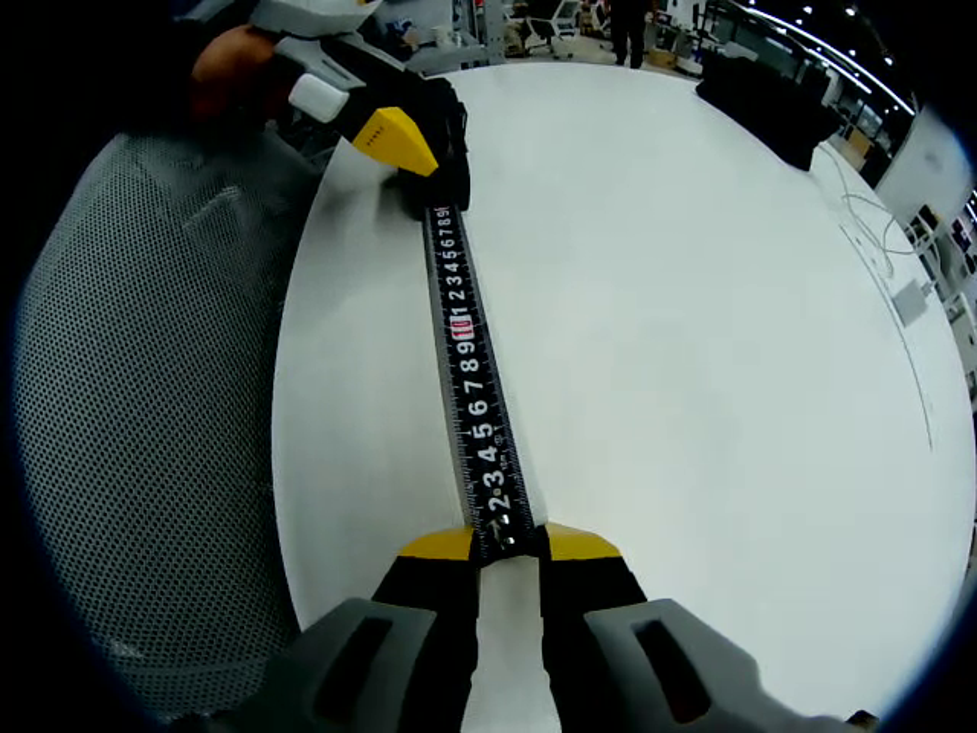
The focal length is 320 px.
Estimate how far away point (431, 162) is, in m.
0.141
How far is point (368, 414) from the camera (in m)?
0.148
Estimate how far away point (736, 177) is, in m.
0.216
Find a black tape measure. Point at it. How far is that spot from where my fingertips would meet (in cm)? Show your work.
Where the fingertips would meet: pixel (512, 523), depth ~ 12.5 cm
Black tape measure: pixel (486, 461), depth ~ 12.2 cm
Forward = object depth - fingertip depth = 12.2 - 12.5 = -0.3 cm
Right of the fingertips ~ -1.0 cm
Down from the fingertips ~ -2.8 cm
Total distance = sqrt(forward**2 + right**2 + down**2) = sqrt((-0.3)**2 + (-1.0)**2 + (-2.8)**2) = 3.0 cm
